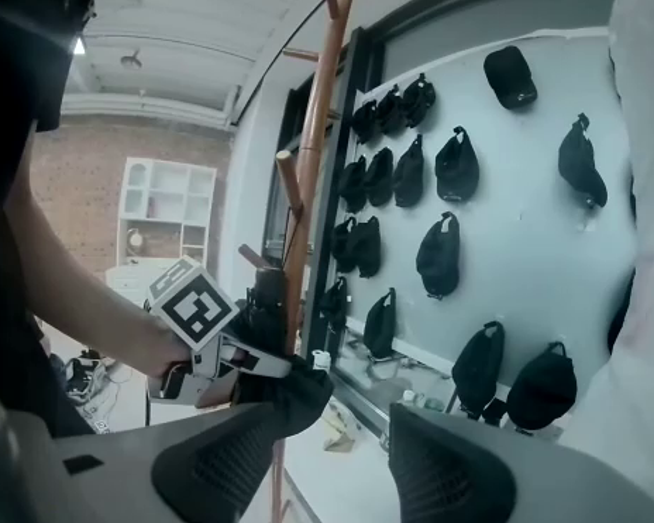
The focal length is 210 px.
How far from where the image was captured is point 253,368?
231mm

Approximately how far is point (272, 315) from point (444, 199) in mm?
686

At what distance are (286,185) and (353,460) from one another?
0.882 m

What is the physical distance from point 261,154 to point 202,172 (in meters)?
1.020

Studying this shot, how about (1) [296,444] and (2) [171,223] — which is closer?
(1) [296,444]

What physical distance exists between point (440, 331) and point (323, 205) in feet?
2.693

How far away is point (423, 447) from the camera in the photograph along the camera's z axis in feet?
0.177

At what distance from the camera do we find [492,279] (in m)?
0.535

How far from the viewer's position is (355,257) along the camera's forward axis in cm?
90.9

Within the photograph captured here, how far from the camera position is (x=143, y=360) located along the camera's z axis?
0.170m

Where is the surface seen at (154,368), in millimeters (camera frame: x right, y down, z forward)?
(-191, 109, 177)

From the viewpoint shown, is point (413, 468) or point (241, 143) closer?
point (413, 468)

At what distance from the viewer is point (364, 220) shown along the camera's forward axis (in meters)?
1.019

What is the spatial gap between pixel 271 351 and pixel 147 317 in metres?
0.160

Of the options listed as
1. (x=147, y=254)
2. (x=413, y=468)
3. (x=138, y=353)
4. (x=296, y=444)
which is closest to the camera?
(x=413, y=468)

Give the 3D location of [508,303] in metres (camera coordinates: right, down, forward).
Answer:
(0.515, 0.101, 0.487)

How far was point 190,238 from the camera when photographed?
229.8 centimetres

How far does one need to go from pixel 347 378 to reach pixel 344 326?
12.45 inches

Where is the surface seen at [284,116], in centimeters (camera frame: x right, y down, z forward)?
(-40.5, -139.5, 188.5)

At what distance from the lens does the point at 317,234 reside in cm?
113.9

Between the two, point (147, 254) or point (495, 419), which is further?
point (147, 254)

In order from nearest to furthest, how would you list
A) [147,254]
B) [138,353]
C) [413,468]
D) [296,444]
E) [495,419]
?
[413,468], [138,353], [495,419], [296,444], [147,254]

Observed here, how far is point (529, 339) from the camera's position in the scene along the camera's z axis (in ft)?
1.373
